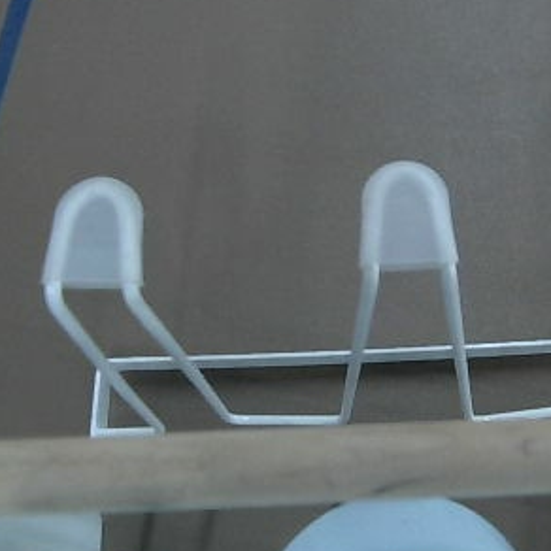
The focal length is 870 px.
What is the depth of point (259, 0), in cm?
39.4
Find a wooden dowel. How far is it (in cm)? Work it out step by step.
Position in the image: (348, 453)
Opposite edges: (393, 425), (396, 494)
Span in the image = √((396 − 393)² + (494 − 425)²) = 69 px
Actual span ≈ 1.2 cm
Distance = focal length × actual span ÷ span in the image = 870 × 1.2 ÷ 69 = 15.1 cm
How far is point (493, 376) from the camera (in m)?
0.332
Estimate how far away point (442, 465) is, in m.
0.150
